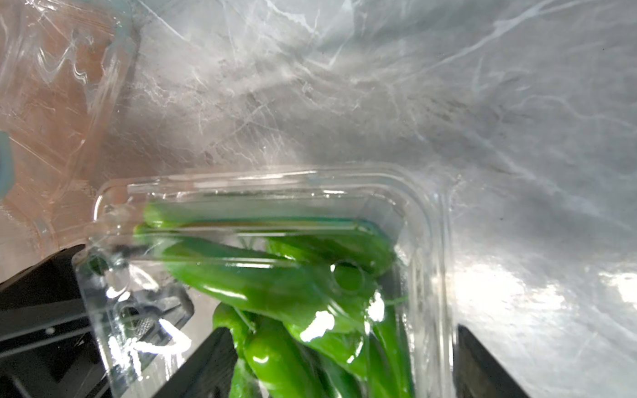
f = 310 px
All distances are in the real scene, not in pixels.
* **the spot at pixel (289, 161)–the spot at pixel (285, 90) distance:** 36 mm.
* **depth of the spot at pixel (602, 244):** 108 mm.
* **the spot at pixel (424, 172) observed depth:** 134 mm.
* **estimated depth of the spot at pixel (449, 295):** 142 mm.
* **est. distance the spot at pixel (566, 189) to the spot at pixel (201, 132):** 195 mm.
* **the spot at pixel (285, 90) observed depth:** 161 mm.
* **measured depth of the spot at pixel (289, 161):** 171 mm.
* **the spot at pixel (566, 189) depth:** 109 mm.
